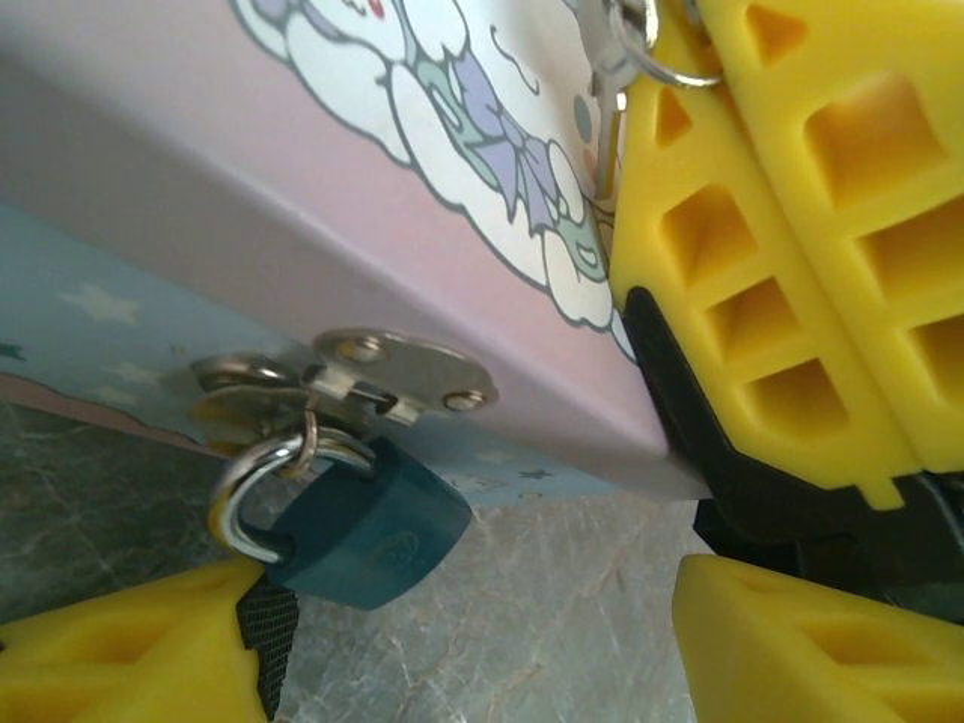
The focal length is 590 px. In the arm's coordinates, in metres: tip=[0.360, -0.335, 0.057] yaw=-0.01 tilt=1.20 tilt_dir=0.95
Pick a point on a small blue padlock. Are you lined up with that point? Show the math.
Small blue padlock: at (372, 526)
Where the gripper would land, going straight down: (482, 582)
Error right in the image ≈ -0.022 m
Error up in the image ≈ 0.007 m
Image right, in the arm's axes = (cos(yaw), sin(yaw)) = (cos(-0.01), sin(-0.01)) = (1.000, -0.010)
Image up, in the arm's axes = (-sin(yaw), cos(yaw)) = (0.010, 1.000)
Move = error right × image right + error up × image up = -0.022 × (1.000, -0.010) + 0.007 × (0.010, 1.000) = (-0.022, 0.007) m
Target = tip + move = (0.360, -0.335) + (-0.022, 0.007) = (0.338, -0.328) m
Distance to move = √((-0.022)² + 0.007²) = 0.023 m
Lined up (within 0.02 m)? 0.023 ≥ 0.02, so no
